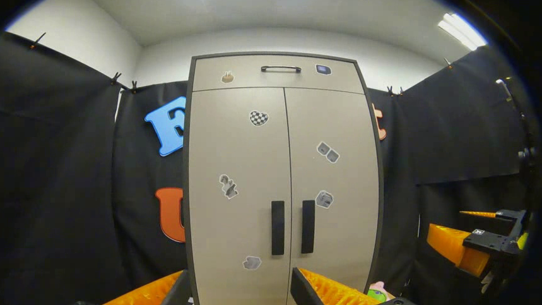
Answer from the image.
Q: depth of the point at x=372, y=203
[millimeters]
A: 496 millimeters
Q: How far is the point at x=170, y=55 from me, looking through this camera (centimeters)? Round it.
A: 145 centimeters
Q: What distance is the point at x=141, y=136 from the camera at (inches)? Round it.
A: 37 inches
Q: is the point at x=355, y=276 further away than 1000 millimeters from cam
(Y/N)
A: N
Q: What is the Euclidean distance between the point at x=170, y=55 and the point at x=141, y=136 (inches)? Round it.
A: 42 inches
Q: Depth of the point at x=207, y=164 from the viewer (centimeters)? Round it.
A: 48 centimeters
